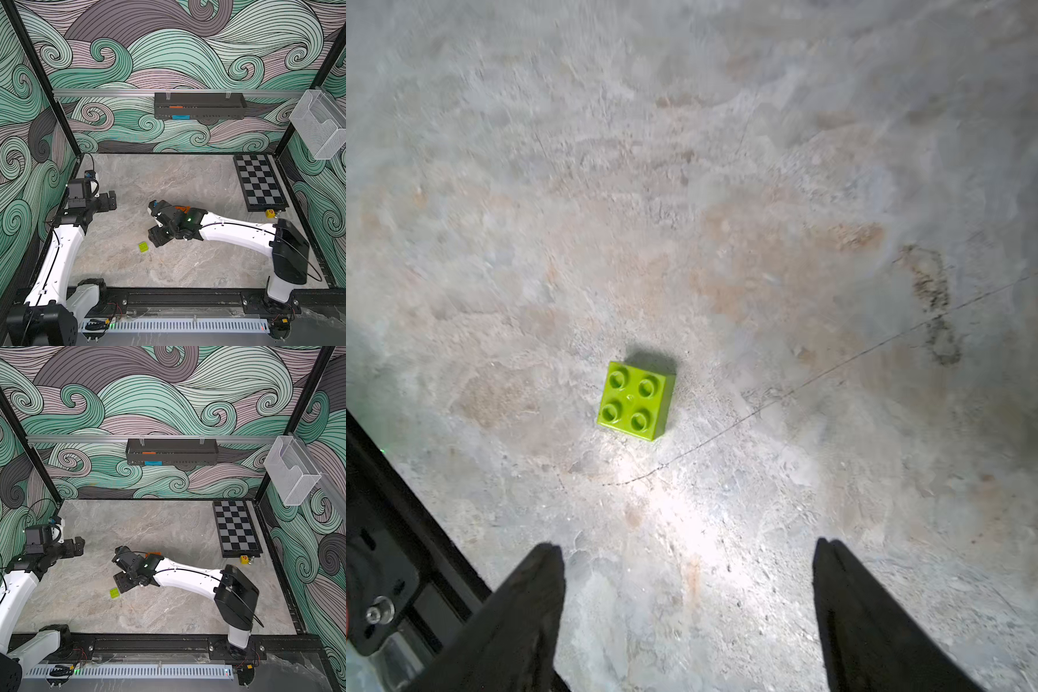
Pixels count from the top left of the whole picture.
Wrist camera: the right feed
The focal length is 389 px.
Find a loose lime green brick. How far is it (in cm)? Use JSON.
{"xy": [637, 399], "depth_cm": 19.8}
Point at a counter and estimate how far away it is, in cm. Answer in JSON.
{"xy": [714, 178], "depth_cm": 21.1}
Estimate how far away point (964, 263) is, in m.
0.182
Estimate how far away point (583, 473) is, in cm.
22.2
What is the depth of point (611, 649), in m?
0.213
